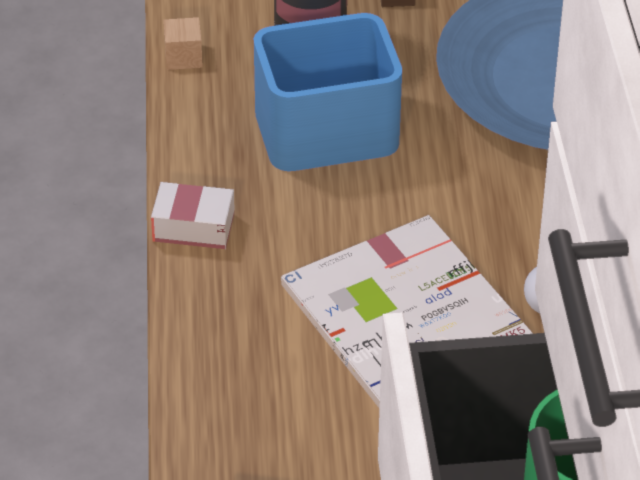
- depth reading for the block at (182, 43): 2.14m
- depth reading for the bin at (330, 110): 2.03m
- depth reading for the box at (192, 215): 1.99m
